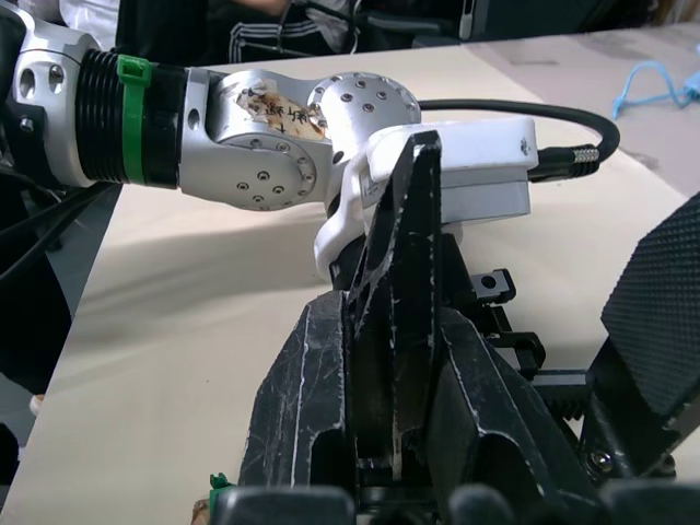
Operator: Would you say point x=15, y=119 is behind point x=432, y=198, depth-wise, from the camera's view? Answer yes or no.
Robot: Yes
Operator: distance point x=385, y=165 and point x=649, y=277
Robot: 6.7 cm
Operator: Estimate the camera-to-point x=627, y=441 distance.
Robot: 9.8 cm
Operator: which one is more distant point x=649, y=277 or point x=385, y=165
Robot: Point x=385, y=165
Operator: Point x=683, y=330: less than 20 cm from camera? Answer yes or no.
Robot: Yes
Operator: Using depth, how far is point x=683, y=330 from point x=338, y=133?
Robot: 15.1 cm
